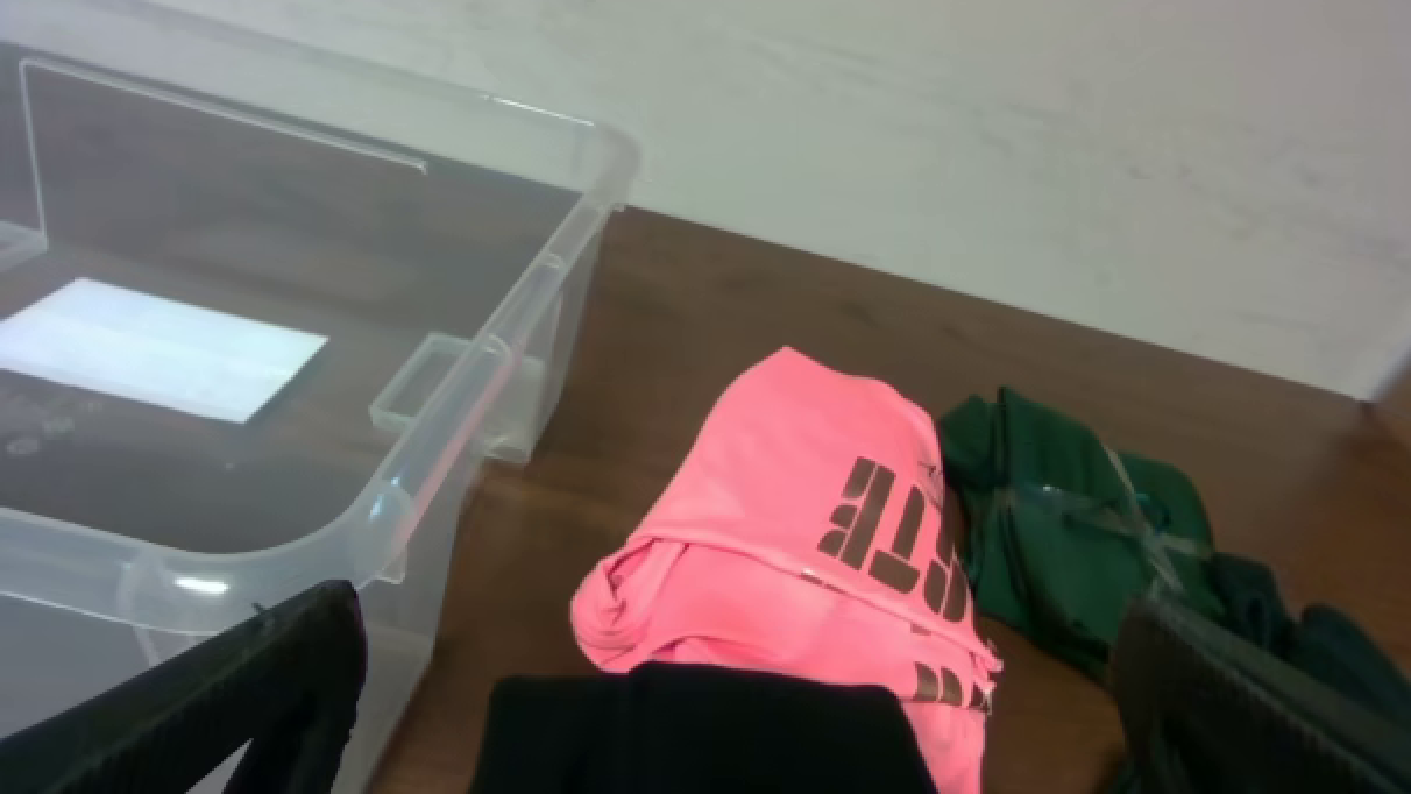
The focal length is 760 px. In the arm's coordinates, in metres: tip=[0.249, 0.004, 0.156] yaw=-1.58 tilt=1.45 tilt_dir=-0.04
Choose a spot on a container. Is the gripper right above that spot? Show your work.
Container: pixel (303, 222)
Spot straight below the gripper: below the picture
Gap right in the picture ≈ -0.205 m
Gap up in the picture ≈ 0.295 m
Picture right, in the arm's axes = (cos(yaw), sin(yaw)) = (cos(-1.58), sin(-1.58)) = (-0.009, -1.000)
Picture up, in the arm's axes = (-sin(yaw), cos(yaw)) = (1.000, -0.009)
Move = gap right · picture right + gap up · picture up = -0.205 · (-0.009, -1.000) + 0.295 · (1.000, -0.009) = (0.297, 0.202) m
Goal = tip + move = (0.249, 0.004) + (0.297, 0.202) = (0.546, 0.206) m
Distance to move = √(0.297² + 0.202²) = 0.359 m
Lined up (within 0.02 m)? 0.359 ≥ 0.02, so no
